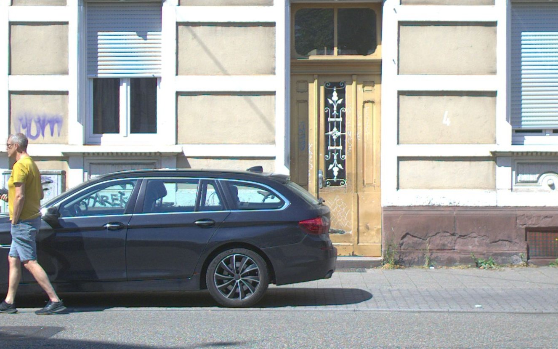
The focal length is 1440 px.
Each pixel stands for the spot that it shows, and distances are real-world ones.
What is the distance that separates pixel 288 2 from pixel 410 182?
3015mm

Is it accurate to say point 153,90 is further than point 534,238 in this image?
Yes

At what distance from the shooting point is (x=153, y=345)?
11643mm

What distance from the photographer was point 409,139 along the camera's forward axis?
66.3ft

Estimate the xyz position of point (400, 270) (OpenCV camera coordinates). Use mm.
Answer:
(1672, 1298, 19745)

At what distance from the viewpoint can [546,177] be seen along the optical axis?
20.2 meters

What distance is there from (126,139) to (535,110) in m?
5.81

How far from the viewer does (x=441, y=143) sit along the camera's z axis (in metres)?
20.2

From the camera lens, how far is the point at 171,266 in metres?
15.4

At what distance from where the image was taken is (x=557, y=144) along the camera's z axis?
2040 cm

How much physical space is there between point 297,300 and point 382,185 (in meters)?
4.68

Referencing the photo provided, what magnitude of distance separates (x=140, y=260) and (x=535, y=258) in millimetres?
6838

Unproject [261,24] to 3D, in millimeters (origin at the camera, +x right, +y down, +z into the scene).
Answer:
(-244, -2086, 20216)

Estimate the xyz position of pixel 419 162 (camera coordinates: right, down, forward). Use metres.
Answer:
(1.97, -0.16, 20.22)

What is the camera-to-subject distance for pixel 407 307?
15665mm

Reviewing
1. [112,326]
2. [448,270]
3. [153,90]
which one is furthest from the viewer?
[153,90]

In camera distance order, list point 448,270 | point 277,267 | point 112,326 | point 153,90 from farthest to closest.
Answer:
point 153,90 → point 448,270 → point 277,267 → point 112,326

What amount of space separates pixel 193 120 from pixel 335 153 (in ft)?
6.75

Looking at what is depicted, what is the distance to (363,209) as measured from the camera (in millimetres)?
20508

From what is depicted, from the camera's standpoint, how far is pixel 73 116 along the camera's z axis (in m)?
20.3

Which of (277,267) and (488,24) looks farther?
(488,24)

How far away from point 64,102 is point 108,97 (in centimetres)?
78
